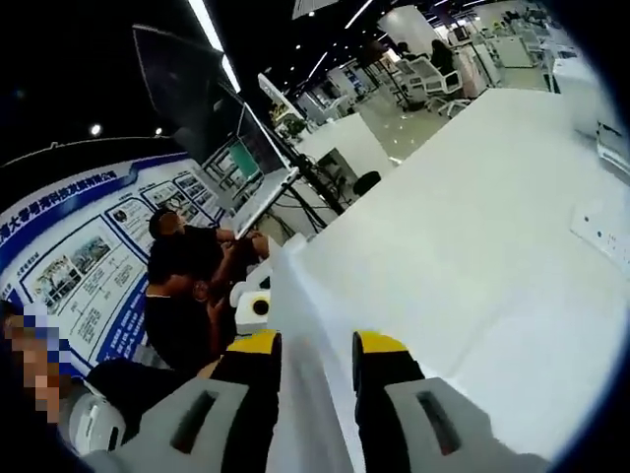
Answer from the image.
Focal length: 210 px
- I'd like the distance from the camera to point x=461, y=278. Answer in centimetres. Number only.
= 20.9
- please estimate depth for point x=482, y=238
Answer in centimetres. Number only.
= 21.5
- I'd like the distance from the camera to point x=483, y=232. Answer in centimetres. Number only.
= 21.9
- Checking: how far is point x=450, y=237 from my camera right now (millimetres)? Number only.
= 258
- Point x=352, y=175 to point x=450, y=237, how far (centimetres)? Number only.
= 173.2
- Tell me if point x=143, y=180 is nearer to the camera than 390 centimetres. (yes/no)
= yes
